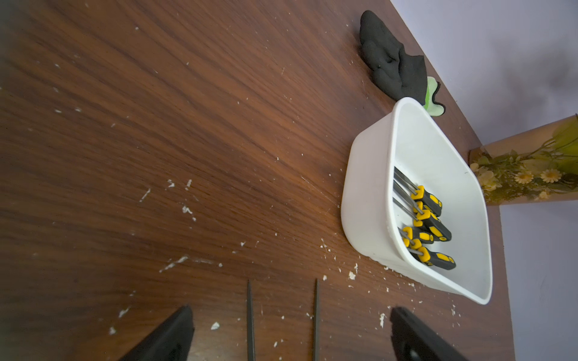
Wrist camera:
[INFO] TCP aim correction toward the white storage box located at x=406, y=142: 5.9 inches to the right, 1.1 inches up
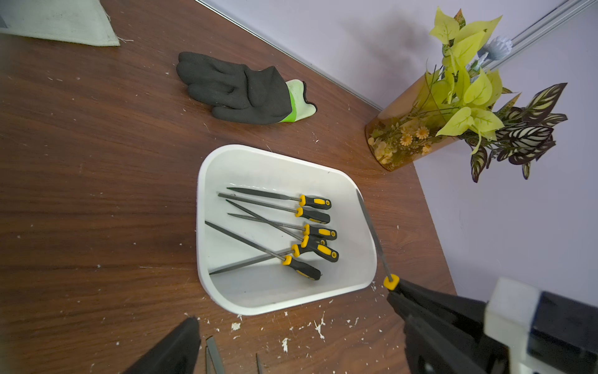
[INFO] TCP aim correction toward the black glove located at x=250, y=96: 3.0 inches to the left, 3.1 inches up
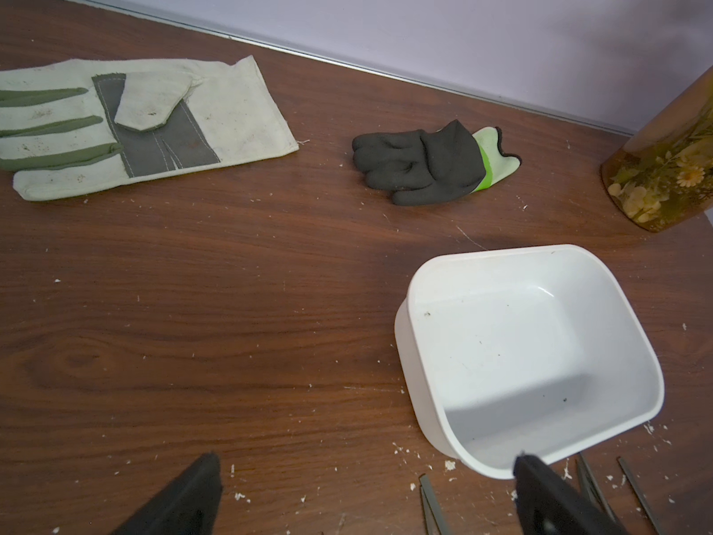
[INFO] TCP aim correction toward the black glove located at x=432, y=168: 3.4 inches to the right, 1.8 inches up
